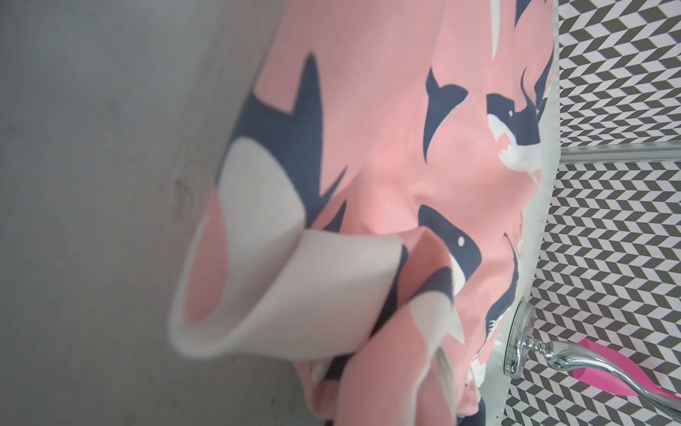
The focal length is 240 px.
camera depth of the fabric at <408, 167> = 10.2cm
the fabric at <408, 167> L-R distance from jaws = Right by 2.4cm
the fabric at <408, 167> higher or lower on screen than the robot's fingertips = Higher
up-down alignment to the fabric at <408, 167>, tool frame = Up by 6.1cm
